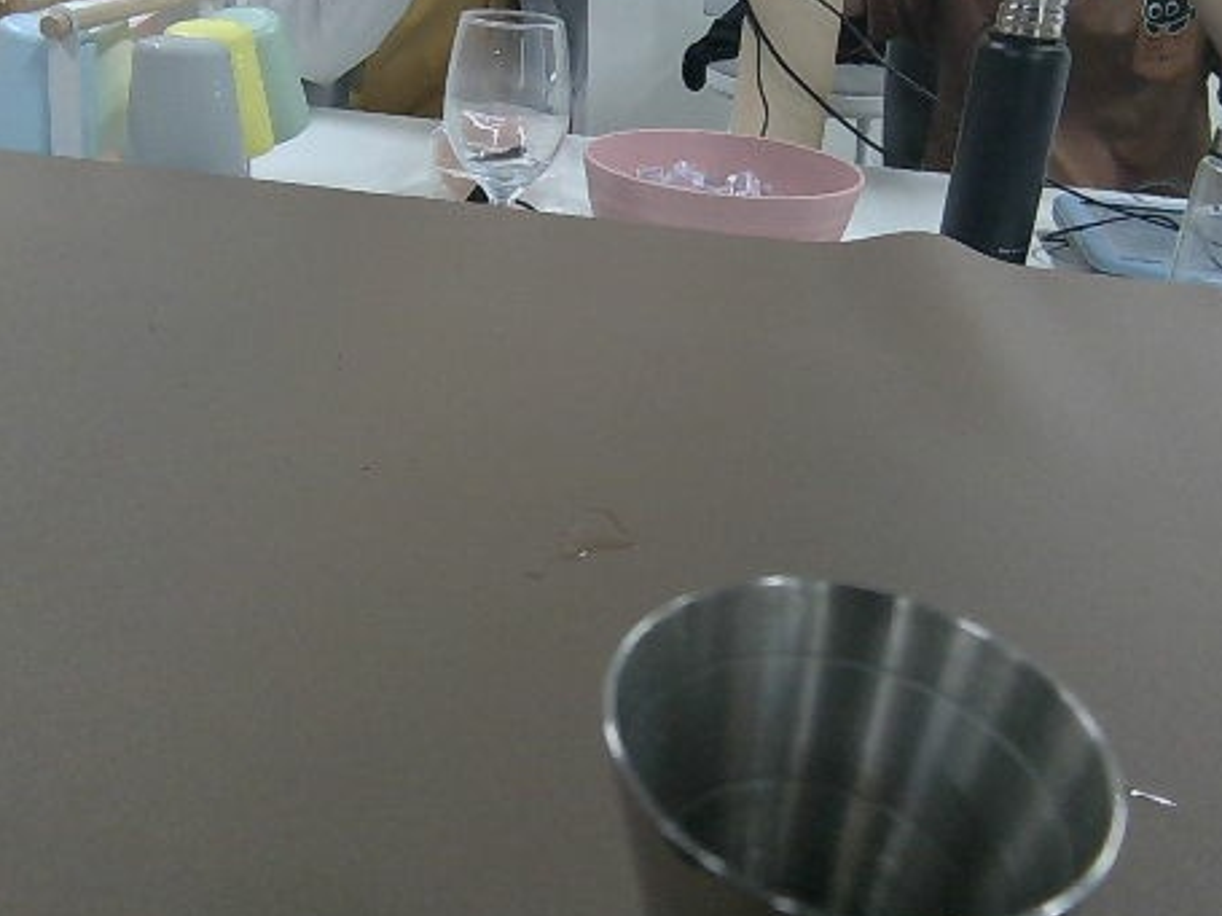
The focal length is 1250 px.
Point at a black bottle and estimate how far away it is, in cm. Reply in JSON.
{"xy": [1008, 124], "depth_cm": 94.6}
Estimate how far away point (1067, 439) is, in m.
0.47
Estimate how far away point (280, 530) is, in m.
0.36
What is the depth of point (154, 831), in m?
0.25
